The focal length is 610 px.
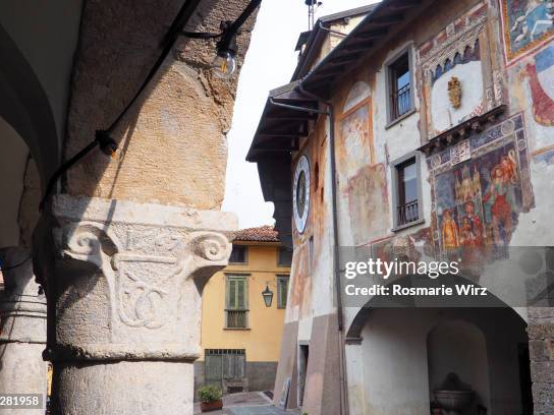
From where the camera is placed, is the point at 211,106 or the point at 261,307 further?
the point at 261,307

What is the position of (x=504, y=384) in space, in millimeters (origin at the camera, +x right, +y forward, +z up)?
(4299, 11508, -3357)

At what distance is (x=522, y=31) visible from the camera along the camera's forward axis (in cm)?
779

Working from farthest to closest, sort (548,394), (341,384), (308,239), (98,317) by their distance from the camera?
(308,239), (341,384), (548,394), (98,317)

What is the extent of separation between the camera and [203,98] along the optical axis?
7.41 ft

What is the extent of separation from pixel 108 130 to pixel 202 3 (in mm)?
623

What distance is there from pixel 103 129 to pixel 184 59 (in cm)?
41

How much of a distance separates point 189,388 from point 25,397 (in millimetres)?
3285

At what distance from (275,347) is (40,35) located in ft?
70.2

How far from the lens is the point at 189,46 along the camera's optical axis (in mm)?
2230

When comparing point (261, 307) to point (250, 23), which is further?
point (261, 307)

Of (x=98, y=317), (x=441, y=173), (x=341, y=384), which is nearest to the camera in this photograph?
(x=98, y=317)

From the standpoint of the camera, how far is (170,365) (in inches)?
80.3

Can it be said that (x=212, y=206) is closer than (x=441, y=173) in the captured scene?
Yes

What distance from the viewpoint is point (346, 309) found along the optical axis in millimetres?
11703

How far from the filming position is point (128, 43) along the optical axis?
213 centimetres

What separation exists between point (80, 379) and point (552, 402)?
21.2 feet

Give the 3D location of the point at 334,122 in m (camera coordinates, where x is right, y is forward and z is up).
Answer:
(1.21, 12.82, 1.79)

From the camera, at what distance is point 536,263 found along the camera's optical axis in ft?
24.0

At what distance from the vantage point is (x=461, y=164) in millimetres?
8688

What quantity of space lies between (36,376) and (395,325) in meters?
7.98

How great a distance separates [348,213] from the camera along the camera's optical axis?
467 inches

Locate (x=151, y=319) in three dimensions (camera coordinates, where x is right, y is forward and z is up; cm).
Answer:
(-42, 202, -37)
